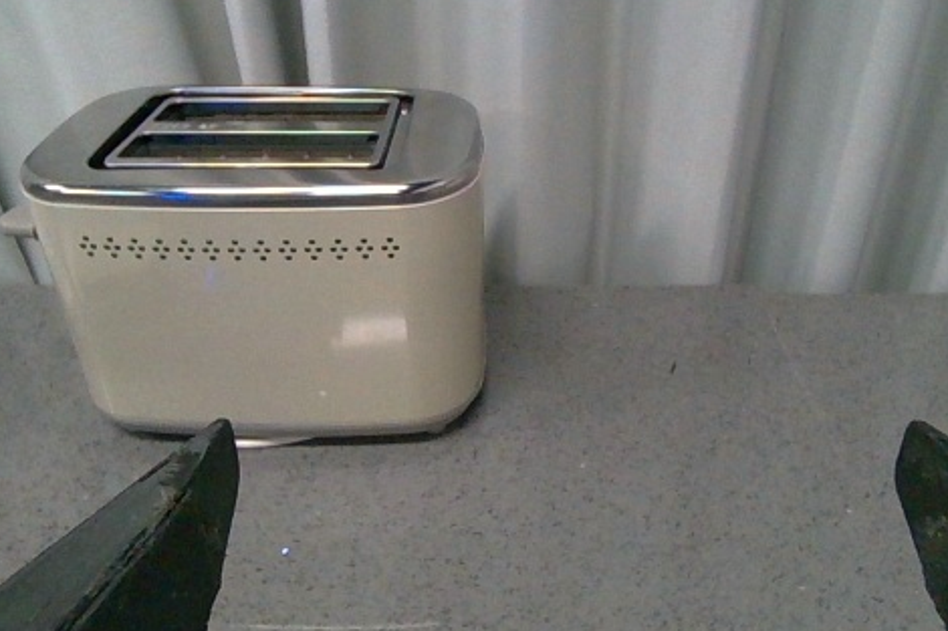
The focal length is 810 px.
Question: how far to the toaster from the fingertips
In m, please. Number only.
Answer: 0.341

